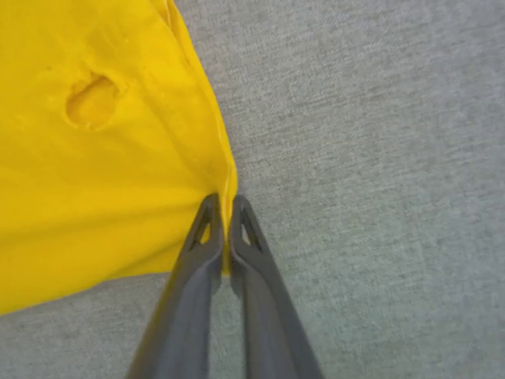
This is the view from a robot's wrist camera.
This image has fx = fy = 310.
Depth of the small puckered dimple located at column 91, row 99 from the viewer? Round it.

10 centimetres

